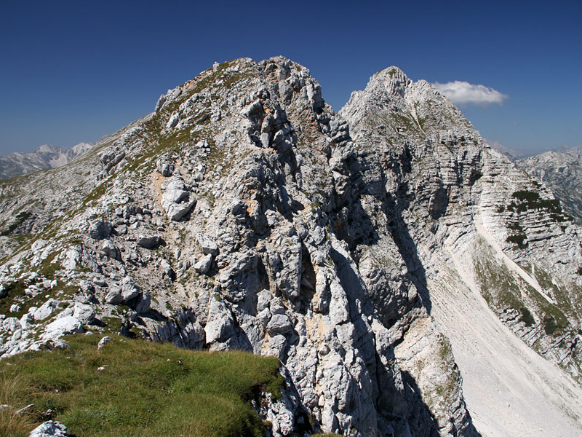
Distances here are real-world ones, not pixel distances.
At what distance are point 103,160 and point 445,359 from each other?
52.9 meters

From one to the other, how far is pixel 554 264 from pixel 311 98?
78.3 m

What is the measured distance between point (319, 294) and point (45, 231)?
23.9 metres

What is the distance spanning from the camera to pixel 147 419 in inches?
387

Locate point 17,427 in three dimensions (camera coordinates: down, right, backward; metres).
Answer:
(5.17, -6.77, -7.70)

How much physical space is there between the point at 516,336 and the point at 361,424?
2532 inches

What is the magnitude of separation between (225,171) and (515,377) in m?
68.1

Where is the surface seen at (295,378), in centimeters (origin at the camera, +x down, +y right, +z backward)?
(1160, 37, -2196)

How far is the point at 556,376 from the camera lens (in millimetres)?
61590

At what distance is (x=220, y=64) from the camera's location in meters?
46.6

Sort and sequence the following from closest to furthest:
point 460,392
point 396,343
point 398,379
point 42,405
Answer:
point 42,405 → point 398,379 → point 460,392 → point 396,343

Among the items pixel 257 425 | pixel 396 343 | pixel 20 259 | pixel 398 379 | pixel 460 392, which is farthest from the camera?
pixel 396 343

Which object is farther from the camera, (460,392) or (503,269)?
(503,269)

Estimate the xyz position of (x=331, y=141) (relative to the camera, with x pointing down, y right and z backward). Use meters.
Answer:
(-12.57, 6.66, -49.16)

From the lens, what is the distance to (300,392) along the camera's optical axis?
21494 mm

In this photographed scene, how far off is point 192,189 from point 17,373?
19.9m

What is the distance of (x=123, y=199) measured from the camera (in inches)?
1020

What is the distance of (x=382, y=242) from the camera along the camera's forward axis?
50.9 meters

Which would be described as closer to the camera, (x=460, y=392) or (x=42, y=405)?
(x=42, y=405)

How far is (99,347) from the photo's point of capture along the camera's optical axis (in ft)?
44.1

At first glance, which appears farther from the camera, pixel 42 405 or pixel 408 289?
pixel 408 289

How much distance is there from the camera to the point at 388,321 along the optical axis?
48.8 m

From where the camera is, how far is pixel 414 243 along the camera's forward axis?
76706 mm
